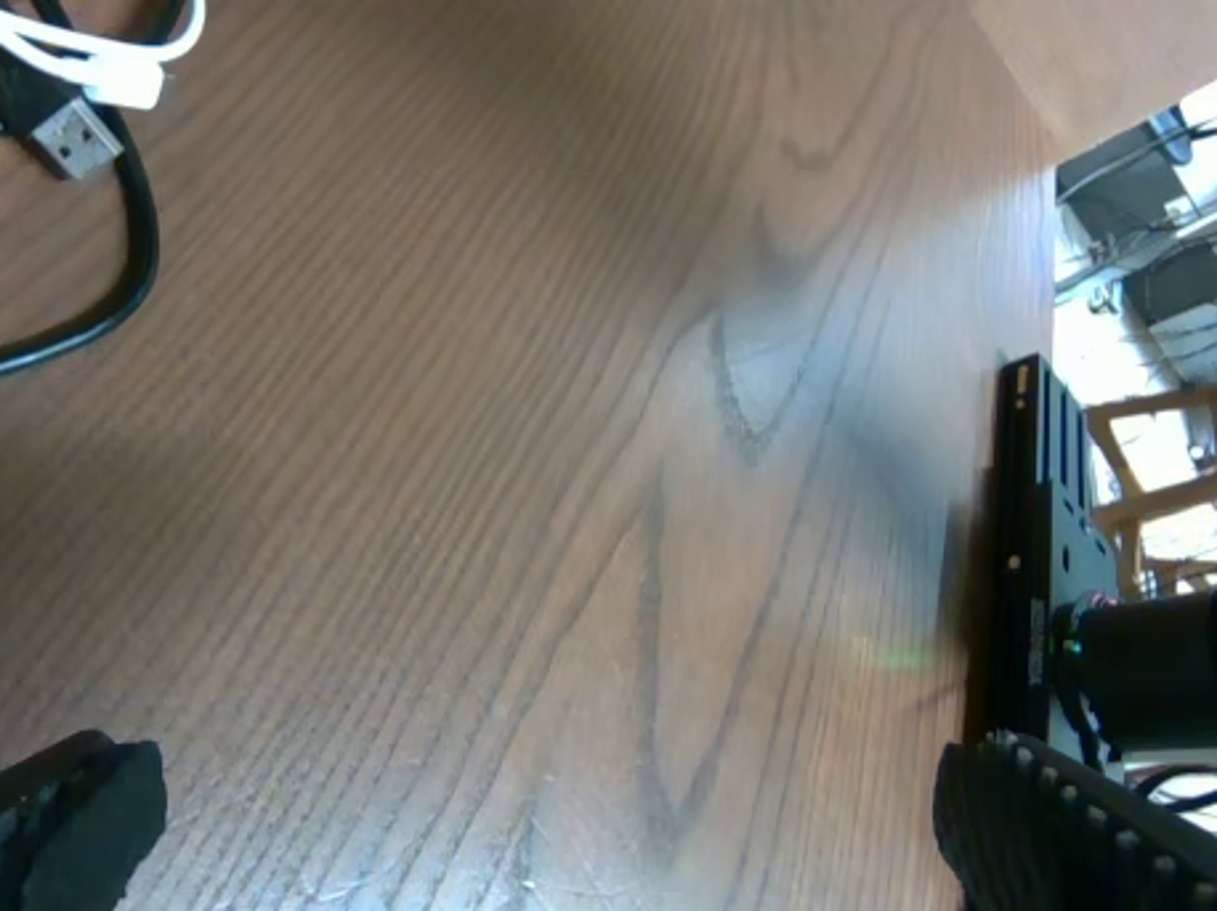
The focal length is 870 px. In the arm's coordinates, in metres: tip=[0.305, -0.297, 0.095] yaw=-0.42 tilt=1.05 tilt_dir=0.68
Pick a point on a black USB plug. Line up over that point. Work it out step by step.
Black USB plug: pixel (46, 110)
Going straight down, the gripper lands at: (222, 817)
Error right in the picture ≈ -0.065 m
Error up in the picture ≈ 0.133 m
Picture right, in the arm's axes = (cos(yaw), sin(yaw)) = (cos(-0.42), sin(-0.42)) = (0.913, -0.408)
Picture up, in the arm's axes = (-sin(yaw), cos(yaw)) = (0.408, 0.913)
Move = error right × picture right + error up × picture up = -0.065 × (0.913, -0.408) + 0.133 × (0.408, 0.913) = (-0.005, 0.148) m
Target = tip + move = (0.305, -0.297) + (-0.005, 0.148) = (0.300, -0.149) m
Distance to move = √((-0.005)² + 0.148²) = 0.148 m
Already lined up (within 0.02 m)? 0.148 ≥ 0.02, so no
